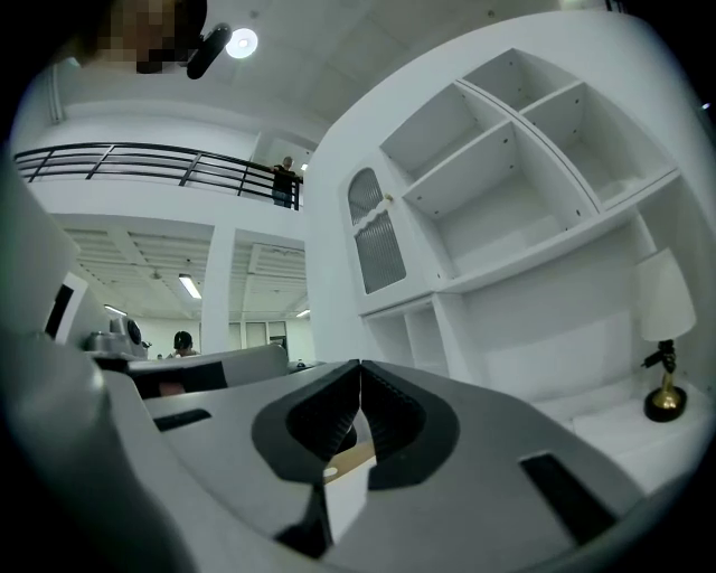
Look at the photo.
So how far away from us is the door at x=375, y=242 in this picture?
55.8 cm
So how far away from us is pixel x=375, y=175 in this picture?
57.6 cm
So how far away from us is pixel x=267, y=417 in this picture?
4.7 cm
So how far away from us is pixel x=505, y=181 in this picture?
42.2 cm
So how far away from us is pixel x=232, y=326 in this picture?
501.0 cm
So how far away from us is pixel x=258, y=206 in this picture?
165.9 cm
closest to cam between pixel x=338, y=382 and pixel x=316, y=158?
Pixel x=338, y=382
